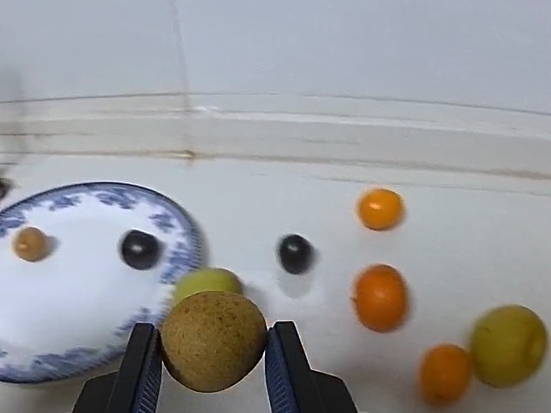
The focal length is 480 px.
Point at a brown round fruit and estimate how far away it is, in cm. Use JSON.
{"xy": [213, 343], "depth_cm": 11.1}
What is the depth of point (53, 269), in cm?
36.4
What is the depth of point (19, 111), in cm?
52.6
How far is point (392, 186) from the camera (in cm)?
41.2
